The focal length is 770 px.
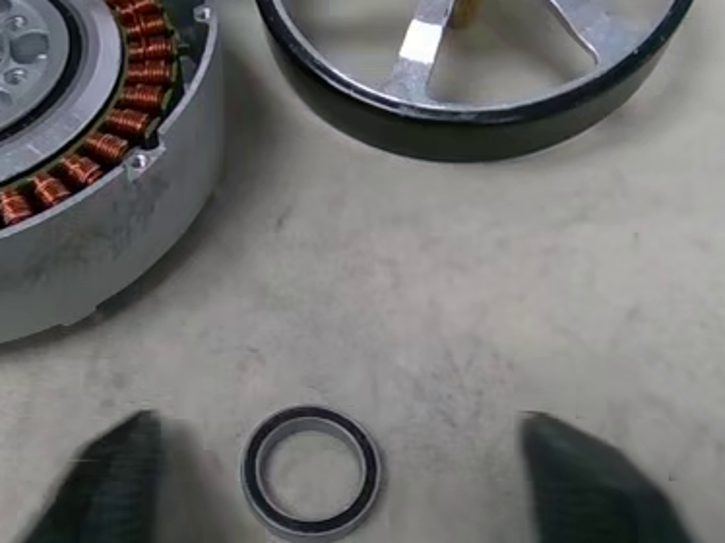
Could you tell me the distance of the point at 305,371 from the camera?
4.63 inches

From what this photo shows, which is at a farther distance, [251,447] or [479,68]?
[479,68]

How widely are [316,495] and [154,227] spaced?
1.85 inches

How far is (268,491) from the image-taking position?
106 mm

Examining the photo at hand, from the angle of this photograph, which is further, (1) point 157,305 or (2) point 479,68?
(2) point 479,68

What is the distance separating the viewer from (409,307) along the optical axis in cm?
12.6

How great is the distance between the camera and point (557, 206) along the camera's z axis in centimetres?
14.0

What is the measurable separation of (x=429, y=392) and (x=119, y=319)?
1.99 inches

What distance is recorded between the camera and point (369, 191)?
0.14 m

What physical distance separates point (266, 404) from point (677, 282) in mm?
70

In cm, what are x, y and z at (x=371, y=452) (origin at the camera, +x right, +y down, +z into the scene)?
(0.1, 2.6, 10.9)

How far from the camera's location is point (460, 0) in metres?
0.15

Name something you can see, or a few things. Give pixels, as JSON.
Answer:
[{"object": "small black ring", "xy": [313, 474]}]

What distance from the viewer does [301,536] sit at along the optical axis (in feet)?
0.33

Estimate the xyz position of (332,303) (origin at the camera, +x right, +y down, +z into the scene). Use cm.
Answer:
(-0.5, 0.5, 12.5)

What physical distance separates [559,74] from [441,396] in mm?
73

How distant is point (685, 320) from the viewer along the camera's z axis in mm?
128
